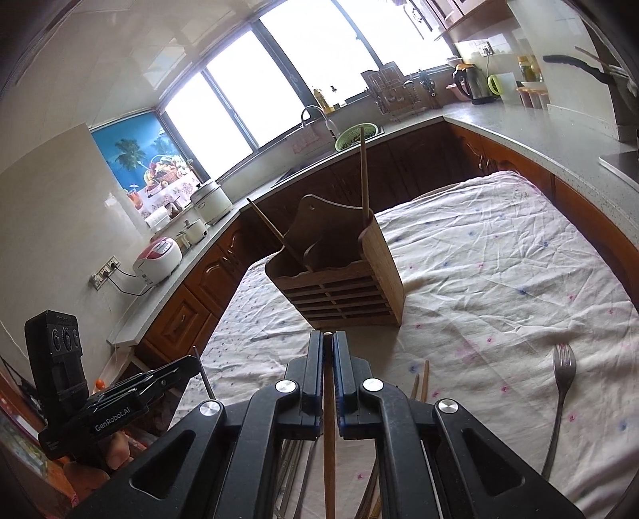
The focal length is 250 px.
**Question:** Is it the spot at column 211, row 403 or the spot at column 235, row 238 that's closer to the camera? Tell me briefly.
**Answer:** The spot at column 211, row 403, it seems.

**Question:** Which one's nearer, the spot at column 121, row 276 or the spot at column 440, row 218? Tell me briefly.
**Answer:** The spot at column 440, row 218 is in front.

**Question:** Relative to the camera, is the spot at column 429, row 350 nearer than the spot at column 175, row 122? Return a boolean.
**Answer:** true

**Question:** Depth reading at the spot at column 448, row 239? Tell me briefly.
**Answer:** It's 38.2 cm away.

